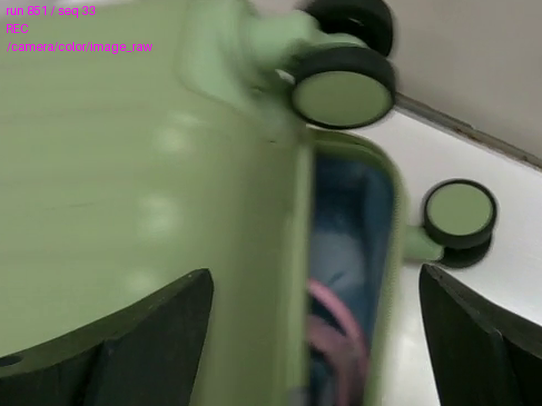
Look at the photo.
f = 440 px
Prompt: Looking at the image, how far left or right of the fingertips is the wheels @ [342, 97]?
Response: Relative to the jaws, the side-to-side position of the wheels @ [342, 97] is 11 millimetres right.

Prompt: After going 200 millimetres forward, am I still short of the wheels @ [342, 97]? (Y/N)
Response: N.

